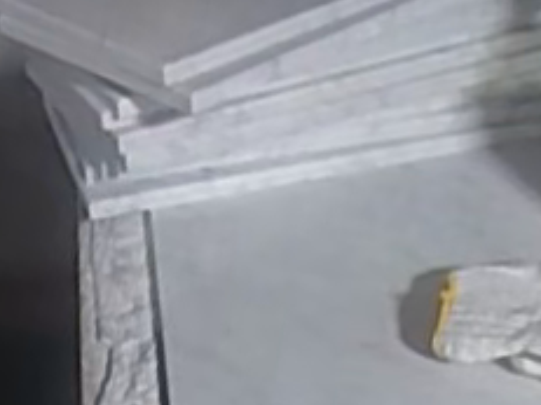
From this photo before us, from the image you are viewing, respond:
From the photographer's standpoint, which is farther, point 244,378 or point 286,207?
point 286,207

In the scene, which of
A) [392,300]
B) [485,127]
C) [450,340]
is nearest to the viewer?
[450,340]

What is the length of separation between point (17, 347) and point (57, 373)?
0.218 feet

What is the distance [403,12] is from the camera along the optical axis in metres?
0.680

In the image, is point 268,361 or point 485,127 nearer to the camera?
point 268,361

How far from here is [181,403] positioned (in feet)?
1.824

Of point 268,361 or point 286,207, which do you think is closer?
point 268,361

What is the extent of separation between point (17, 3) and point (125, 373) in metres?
0.211

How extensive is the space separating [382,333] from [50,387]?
1.164 meters

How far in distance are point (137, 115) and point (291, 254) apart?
0.102 m

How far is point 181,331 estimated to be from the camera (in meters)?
0.596

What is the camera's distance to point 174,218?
2.291 feet

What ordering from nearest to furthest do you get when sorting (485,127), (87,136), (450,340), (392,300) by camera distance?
(450,340) → (392,300) → (87,136) → (485,127)

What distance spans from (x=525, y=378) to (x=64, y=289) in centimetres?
119.7

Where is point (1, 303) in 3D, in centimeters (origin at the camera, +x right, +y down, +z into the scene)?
(-35.5, 13.3, 173.2)

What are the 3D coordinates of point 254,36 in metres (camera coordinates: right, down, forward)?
(-0.008, -0.080, 0.633)

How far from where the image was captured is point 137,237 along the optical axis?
0.692 meters

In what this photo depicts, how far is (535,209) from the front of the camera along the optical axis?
2.266 feet

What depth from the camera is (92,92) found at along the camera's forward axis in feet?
2.150

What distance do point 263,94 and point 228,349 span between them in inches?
5.76

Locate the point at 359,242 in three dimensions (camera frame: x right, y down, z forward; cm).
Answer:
(4.5, 2.0, 66.4)

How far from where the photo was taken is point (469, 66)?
0.736 meters

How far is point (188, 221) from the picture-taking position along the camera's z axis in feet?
2.274
